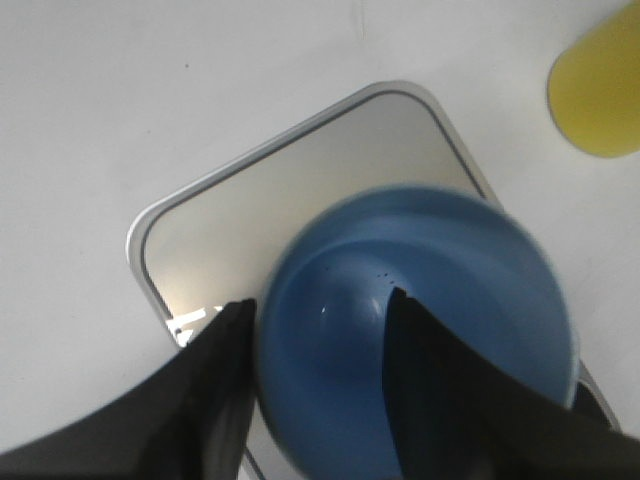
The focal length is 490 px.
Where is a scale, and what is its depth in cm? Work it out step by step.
Position in the image: (205, 247)
Endpoints: (137, 278), (457, 135)
Size in the image = √((457 − 137)² + (278 − 135)²) = 350 px
Physical size ≈ 14.0 cm
Distance = focal length × physical size ÷ size in the image = 490 × 14.0 ÷ 350 = 19.6 cm
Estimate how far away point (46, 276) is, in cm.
21.3
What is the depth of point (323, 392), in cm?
15.7
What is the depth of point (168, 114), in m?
0.228
